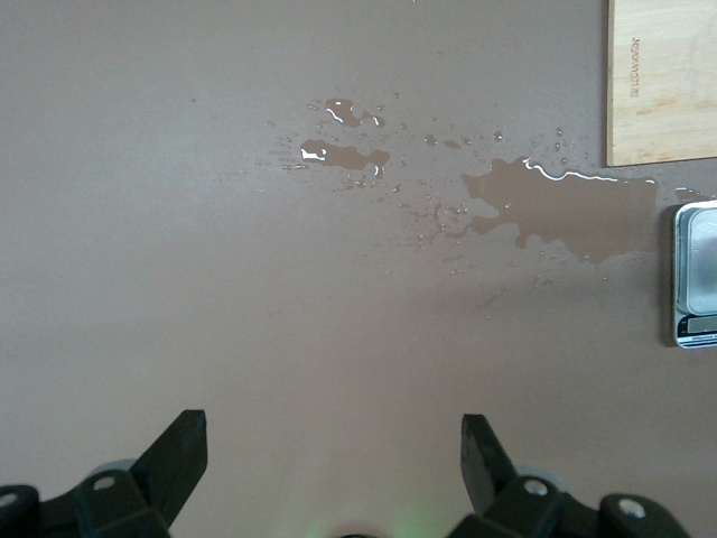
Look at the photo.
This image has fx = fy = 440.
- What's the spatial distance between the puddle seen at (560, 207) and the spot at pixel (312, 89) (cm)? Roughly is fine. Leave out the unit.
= 37
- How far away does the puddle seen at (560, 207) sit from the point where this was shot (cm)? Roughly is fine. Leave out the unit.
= 59
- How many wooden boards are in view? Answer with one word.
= One
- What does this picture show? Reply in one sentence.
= Clear liquid is spilled in puddles and droplets on a plain greyish surface, with part of a wooden board and a silvery device at the right edge and black gripper fingers at the bottom.
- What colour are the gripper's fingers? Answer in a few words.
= They are black
